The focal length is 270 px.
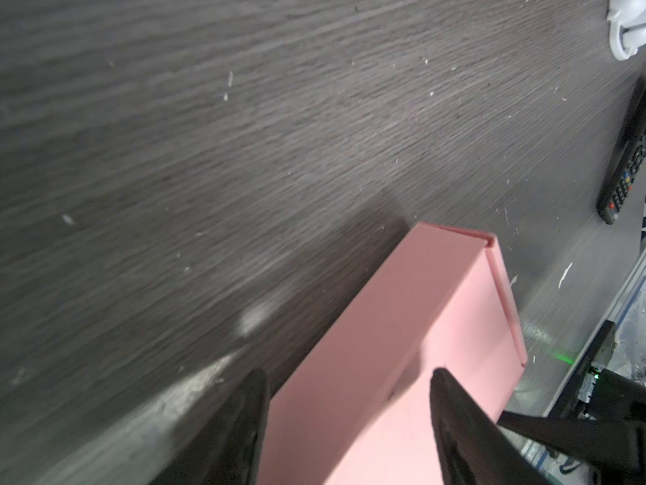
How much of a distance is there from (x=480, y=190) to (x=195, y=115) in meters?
0.164

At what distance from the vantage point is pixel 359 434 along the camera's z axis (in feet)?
0.309

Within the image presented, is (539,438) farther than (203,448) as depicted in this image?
Yes

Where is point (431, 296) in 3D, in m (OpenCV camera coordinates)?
(0.046, 0.021, 0.110)

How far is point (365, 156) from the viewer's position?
122 mm

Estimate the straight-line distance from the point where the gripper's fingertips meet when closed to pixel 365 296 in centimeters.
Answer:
4.2

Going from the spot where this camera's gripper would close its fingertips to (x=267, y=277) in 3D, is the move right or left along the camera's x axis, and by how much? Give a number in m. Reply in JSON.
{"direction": "left", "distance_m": 0.029}

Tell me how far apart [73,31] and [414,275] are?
13.3cm

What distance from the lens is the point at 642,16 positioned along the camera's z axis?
0.209 metres

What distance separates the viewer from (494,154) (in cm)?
16.8

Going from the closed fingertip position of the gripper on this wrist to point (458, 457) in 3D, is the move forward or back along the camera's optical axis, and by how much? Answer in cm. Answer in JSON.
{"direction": "back", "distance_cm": 1.9}

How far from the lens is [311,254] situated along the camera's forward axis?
0.119 m

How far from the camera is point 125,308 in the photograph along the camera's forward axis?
9.2 centimetres

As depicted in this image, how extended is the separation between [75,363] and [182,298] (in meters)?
0.031

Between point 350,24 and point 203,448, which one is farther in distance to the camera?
point 350,24

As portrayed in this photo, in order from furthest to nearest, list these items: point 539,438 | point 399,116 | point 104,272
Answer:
point 539,438
point 399,116
point 104,272

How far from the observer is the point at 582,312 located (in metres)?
0.318

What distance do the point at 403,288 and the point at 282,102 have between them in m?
0.087

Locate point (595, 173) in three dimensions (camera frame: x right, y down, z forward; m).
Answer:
(0.291, -0.069, 0.261)

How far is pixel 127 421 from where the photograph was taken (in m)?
0.100

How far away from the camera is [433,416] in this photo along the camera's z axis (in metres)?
0.093

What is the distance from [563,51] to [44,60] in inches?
11.65

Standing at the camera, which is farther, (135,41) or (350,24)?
(350,24)

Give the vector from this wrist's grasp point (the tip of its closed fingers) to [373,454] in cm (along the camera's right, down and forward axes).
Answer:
(1.1, 2.4, 0.4)

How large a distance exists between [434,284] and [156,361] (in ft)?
0.350

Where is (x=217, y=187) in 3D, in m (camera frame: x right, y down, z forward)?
(-0.036, -0.018, 0.097)

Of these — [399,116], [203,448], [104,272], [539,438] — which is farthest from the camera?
[539,438]
